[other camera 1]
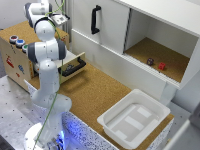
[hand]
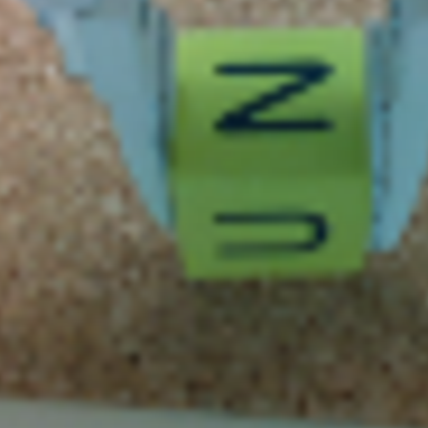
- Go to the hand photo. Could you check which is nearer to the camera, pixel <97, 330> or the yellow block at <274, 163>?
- The yellow block at <274, 163>.
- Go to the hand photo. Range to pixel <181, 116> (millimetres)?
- About 179 mm.
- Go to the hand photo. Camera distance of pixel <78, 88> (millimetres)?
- About 249 mm.
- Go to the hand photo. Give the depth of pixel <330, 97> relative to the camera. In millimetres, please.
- About 177 mm.
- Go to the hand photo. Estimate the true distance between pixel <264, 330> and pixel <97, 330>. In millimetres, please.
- About 36 mm.
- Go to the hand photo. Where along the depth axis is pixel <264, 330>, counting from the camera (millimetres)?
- About 211 mm.
